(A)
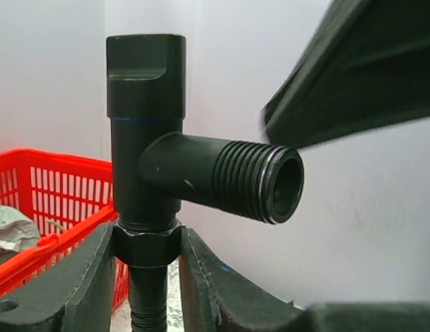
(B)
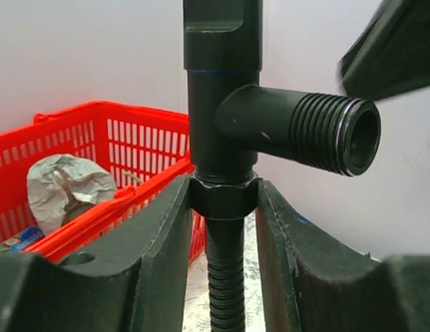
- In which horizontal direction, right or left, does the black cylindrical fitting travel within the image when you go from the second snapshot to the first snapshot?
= left
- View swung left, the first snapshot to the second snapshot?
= yes
